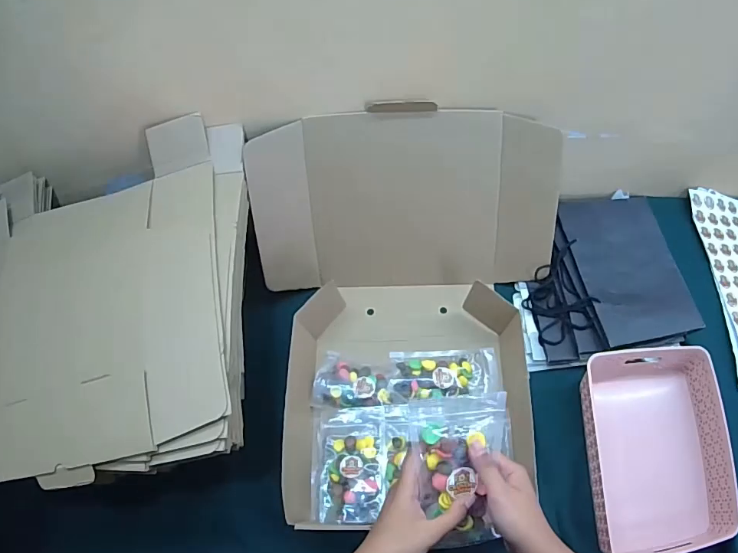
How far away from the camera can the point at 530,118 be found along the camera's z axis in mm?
669

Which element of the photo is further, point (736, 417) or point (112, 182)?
point (112, 182)

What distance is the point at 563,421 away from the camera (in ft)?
2.221

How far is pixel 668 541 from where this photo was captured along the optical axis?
1.654 ft

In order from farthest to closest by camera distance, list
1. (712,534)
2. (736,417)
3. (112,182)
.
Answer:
(112,182)
(736,417)
(712,534)

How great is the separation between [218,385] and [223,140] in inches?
14.64

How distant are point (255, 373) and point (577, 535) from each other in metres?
0.571

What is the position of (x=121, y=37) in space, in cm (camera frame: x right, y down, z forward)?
(-36.9, -34.6, 54.6)

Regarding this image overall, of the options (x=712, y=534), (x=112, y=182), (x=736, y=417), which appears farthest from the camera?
(x=112, y=182)

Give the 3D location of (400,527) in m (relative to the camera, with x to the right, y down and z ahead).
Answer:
(0.023, 0.234, 0.395)

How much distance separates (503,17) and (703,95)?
0.393 metres

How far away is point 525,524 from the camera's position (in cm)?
37.4

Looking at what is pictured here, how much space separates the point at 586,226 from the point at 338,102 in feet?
1.590

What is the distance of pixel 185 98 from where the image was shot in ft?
2.057

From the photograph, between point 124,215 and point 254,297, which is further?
point 254,297

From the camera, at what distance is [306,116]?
0.668m

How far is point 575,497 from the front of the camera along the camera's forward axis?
23.78 inches

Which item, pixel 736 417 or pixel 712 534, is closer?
pixel 712 534

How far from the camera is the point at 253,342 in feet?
2.519

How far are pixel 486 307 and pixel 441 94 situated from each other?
13.66 inches

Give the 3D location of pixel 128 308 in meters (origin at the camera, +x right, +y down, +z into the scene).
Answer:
(-0.306, 0.034, 0.537)

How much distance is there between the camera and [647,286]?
0.717 meters

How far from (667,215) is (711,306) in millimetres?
216
